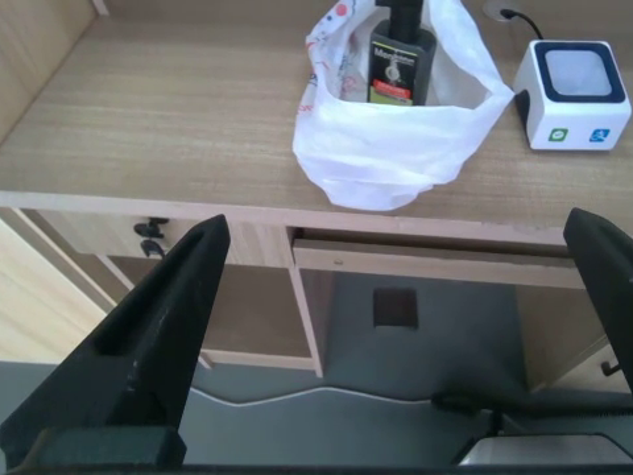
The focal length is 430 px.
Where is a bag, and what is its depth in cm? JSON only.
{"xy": [376, 151], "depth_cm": 35.9}
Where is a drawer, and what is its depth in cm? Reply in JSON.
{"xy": [98, 235], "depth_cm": 50.2}
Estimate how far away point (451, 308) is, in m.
1.114
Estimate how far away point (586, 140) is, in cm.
45.7
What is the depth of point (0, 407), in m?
0.993
